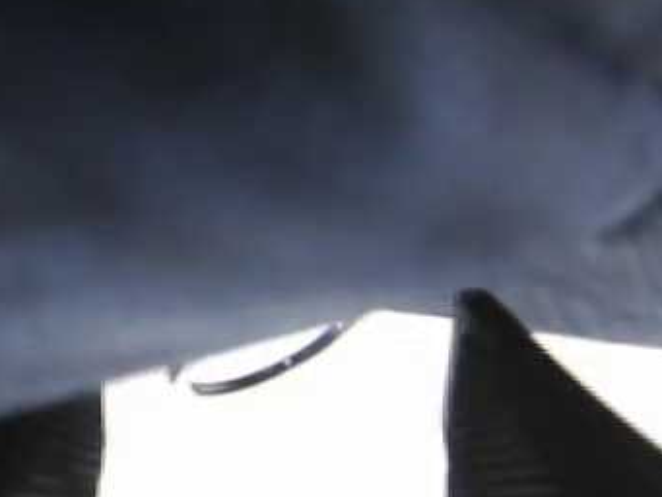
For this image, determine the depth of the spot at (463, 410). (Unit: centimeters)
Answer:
11.2 cm.
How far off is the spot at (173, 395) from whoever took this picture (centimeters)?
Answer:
22.2 cm.
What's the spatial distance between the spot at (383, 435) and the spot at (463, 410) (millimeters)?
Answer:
86 mm.
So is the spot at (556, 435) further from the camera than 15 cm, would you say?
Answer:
No.
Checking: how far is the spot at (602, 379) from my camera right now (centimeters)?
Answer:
17.3 cm.
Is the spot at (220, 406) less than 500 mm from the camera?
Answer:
Yes.
